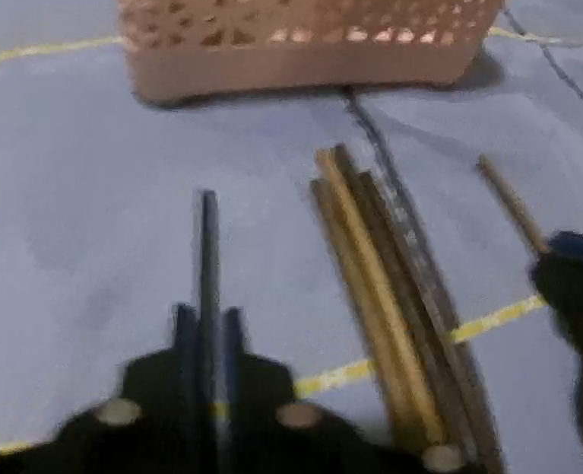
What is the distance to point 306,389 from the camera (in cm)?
12.6

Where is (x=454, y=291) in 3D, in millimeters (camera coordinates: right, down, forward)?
(56, 19, 153)

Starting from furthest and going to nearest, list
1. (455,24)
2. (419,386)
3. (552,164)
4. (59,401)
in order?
(552,164)
(455,24)
(419,386)
(59,401)

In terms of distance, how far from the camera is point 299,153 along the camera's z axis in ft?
0.546

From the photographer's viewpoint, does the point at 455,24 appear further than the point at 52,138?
Yes

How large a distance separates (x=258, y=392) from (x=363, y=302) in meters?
0.055

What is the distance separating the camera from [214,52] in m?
0.150

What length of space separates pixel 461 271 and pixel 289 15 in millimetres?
105

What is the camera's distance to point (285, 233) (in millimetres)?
149

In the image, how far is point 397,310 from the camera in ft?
0.457

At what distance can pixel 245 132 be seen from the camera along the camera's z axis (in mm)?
166

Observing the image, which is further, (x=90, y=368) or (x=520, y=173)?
(x=520, y=173)

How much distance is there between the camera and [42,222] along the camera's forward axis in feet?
0.429

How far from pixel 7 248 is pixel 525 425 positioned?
0.177 meters

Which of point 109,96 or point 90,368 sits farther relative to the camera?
point 109,96

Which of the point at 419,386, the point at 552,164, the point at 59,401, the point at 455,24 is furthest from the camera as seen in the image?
the point at 552,164

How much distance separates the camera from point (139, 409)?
0.265 ft

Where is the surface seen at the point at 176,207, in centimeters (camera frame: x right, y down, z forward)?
(-3.6, -0.9, 14.5)

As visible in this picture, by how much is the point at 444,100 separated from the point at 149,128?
13.0cm

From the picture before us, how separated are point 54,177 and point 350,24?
0.117 metres

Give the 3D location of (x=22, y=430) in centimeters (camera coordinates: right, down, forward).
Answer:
(-6.8, 5.2, 10.0)

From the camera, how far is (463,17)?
0.169 m

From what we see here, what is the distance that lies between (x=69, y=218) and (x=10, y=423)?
2.58 inches
